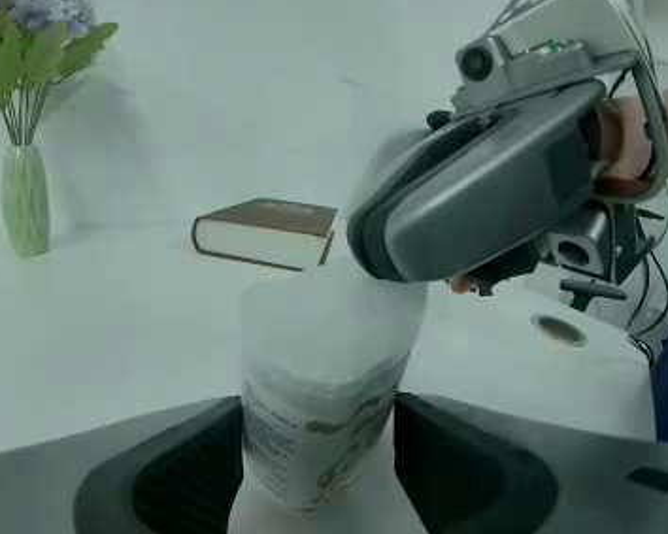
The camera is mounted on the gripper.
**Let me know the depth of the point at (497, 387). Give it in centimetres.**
Approx. 17.8 cm

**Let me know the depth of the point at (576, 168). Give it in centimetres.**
Approx. 6.9 cm

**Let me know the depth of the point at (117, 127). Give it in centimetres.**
Approx. 34.3 cm

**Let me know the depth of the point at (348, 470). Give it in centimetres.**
Approx. 8.5 cm

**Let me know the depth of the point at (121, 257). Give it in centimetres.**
Approx. 28.7 cm

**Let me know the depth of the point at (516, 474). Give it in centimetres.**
Approx. 4.4 cm

